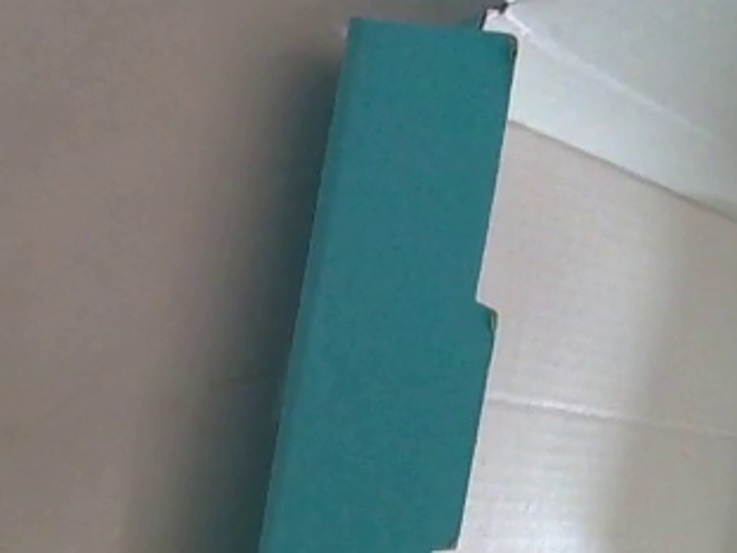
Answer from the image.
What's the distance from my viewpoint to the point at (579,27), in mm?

173mm

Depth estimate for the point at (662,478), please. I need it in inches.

10.3in

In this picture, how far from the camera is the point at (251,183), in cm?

16.7cm

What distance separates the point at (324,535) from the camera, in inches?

5.8in

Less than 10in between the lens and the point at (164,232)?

Yes

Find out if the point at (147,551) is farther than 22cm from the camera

No

